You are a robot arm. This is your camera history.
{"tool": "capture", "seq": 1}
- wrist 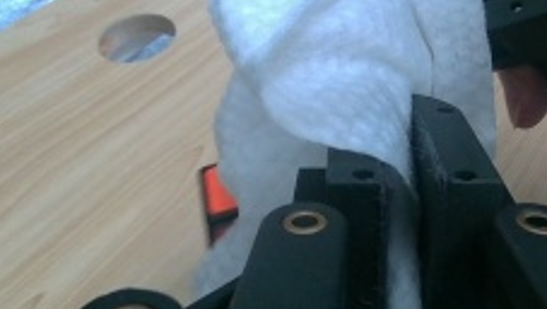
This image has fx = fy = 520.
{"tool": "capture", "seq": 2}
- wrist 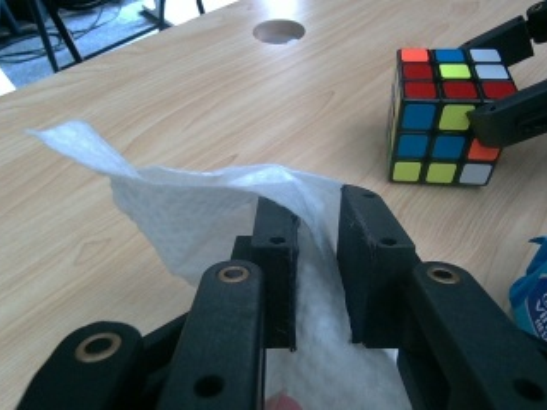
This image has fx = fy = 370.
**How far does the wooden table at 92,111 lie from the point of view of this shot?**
Somewhere near 28.1 centimeters.

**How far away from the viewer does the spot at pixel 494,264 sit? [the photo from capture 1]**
6.6 centimeters, roughly.

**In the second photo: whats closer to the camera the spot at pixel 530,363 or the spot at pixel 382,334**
Should be the spot at pixel 530,363.

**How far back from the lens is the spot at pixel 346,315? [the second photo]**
I'd estimate 8.5 centimeters.

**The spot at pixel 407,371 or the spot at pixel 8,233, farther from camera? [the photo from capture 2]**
It would be the spot at pixel 8,233.

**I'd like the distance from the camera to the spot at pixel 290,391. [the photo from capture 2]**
The camera is 8.2 centimeters from the spot at pixel 290,391.

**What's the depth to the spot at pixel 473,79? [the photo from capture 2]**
The camera is 18.5 centimeters from the spot at pixel 473,79.

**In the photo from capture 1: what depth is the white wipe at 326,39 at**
Estimated at 9.0 centimeters.

